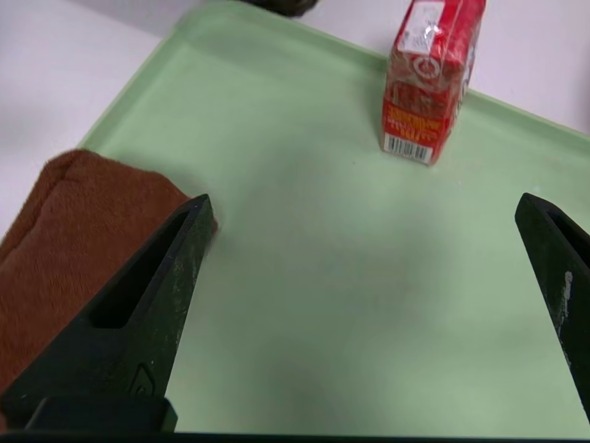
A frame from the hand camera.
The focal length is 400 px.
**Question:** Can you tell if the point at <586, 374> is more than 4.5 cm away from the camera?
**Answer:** yes

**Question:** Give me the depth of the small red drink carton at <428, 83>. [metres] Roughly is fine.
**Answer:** 0.17 m

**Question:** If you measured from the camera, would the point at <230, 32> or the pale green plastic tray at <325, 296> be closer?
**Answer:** the pale green plastic tray at <325, 296>

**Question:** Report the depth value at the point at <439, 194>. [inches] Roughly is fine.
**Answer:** 9 in

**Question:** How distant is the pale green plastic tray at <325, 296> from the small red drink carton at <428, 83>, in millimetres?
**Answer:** 121 mm

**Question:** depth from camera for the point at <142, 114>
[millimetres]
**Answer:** 277 mm

